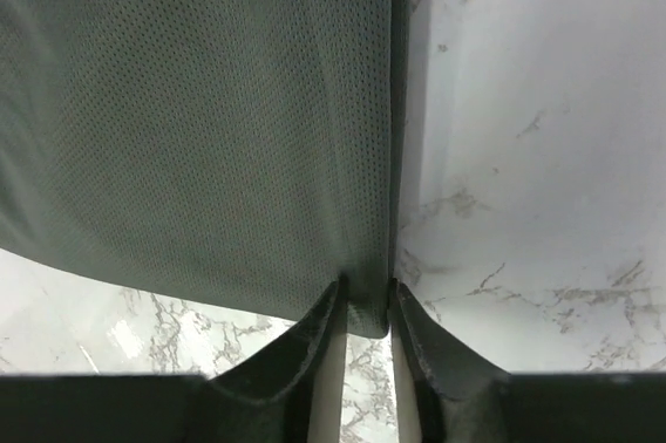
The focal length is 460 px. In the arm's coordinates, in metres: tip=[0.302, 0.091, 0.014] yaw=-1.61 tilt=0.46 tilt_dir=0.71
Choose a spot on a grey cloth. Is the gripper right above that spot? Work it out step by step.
Grey cloth: pixel (202, 133)
Going straight down, the gripper lands at: (367, 294)
Offset right in the image: about -0.052 m
Offset up in the image: about 0.049 m
Image right, in the arm's axes = (cos(yaw), sin(yaw)) = (cos(-1.61), sin(-1.61)) = (-0.039, -0.999)
Image up, in the arm's axes = (-sin(yaw), cos(yaw)) = (0.999, -0.039)
Move = offset right * image right + offset up * image up = -0.052 * (-0.039, -0.999) + 0.049 * (0.999, -0.039) = (0.051, 0.050) m
New position = tip + move = (0.302, 0.091) + (0.051, 0.050) = (0.353, 0.141) m
Length of the move = sqrt(0.051^2 + 0.050^2) = 0.071 m
Lined up (within 0.02 m)? 0.071 >= 0.02, so no
